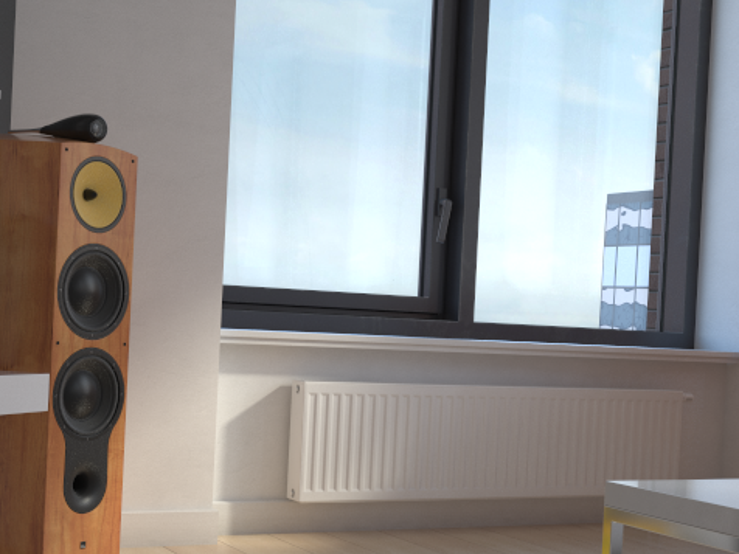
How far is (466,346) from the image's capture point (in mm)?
4300

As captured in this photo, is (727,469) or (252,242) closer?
(252,242)

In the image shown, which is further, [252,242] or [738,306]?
[738,306]

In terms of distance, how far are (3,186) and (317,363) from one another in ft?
4.21

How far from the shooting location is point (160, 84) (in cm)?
382

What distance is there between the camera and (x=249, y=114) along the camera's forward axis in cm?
442

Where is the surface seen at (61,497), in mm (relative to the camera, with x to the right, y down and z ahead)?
(-688, 495, 3123)

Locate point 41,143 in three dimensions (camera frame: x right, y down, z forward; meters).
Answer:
(-0.72, -0.29, 3.13)

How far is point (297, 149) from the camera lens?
14.7ft

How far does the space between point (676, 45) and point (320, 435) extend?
84.7 inches

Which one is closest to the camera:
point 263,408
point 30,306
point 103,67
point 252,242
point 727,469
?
point 30,306

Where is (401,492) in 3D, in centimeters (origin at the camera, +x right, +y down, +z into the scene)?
(10, 66, 417)

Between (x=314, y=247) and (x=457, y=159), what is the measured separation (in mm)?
585

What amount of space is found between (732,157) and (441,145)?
109cm

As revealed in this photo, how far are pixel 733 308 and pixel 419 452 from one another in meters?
1.38

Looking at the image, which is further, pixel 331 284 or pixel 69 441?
pixel 331 284

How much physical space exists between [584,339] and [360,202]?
939 millimetres

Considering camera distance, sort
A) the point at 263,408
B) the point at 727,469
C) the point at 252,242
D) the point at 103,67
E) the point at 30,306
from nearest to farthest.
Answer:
1. the point at 30,306
2. the point at 103,67
3. the point at 263,408
4. the point at 252,242
5. the point at 727,469

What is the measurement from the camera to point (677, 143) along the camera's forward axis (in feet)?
16.8

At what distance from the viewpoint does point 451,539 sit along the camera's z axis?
4108 mm

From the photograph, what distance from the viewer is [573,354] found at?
447 cm

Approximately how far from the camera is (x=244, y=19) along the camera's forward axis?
174 inches

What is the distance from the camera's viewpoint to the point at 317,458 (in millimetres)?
4048
